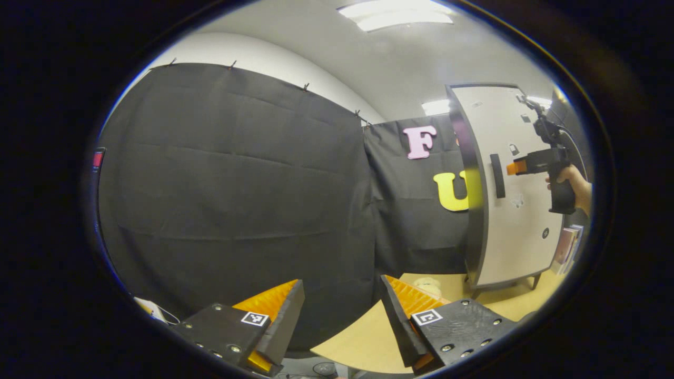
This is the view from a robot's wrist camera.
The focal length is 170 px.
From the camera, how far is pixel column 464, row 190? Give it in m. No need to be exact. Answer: roughly 1.00 meters
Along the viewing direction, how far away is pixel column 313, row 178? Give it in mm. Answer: roughly 1003 millimeters
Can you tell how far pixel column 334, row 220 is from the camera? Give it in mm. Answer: roughly 1063 millimeters
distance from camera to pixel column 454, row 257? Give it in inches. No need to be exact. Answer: roughly 35 inches
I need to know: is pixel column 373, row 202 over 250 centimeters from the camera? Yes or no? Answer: no
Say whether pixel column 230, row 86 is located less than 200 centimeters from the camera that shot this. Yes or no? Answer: yes
